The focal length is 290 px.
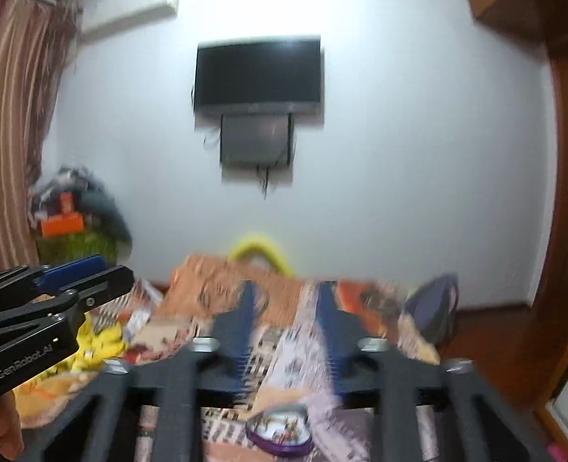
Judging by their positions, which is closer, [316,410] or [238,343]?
[238,343]

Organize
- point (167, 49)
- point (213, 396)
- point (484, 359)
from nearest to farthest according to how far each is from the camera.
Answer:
point (213, 396) → point (484, 359) → point (167, 49)

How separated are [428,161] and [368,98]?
502 millimetres

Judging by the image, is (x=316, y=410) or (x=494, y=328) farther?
(x=494, y=328)

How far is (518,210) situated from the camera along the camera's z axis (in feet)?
4.808

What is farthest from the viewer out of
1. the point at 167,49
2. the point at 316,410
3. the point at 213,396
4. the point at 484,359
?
the point at 167,49

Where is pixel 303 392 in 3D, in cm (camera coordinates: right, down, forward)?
(3.6, 29.7, 46.8)

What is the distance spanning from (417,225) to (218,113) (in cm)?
131.8

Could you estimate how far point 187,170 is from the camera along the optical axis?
1.650 m

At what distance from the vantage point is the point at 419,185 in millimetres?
1519

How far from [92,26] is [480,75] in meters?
2.748

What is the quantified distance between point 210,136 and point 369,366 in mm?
1693

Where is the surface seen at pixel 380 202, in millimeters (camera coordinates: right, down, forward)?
(547, -160, 1566)

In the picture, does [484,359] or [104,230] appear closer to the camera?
[484,359]

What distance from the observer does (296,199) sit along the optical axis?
161.7cm

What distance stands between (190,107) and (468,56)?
71.21 inches

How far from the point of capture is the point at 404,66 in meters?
1.372

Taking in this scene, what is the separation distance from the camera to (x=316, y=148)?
1543 millimetres

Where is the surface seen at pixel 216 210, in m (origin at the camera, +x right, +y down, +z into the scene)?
(-0.405, -0.120, 1.684)

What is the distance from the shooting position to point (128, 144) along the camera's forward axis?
1.651 m

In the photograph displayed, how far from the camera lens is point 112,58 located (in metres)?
1.530

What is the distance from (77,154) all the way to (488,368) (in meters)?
3.072

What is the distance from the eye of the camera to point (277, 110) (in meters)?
1.449
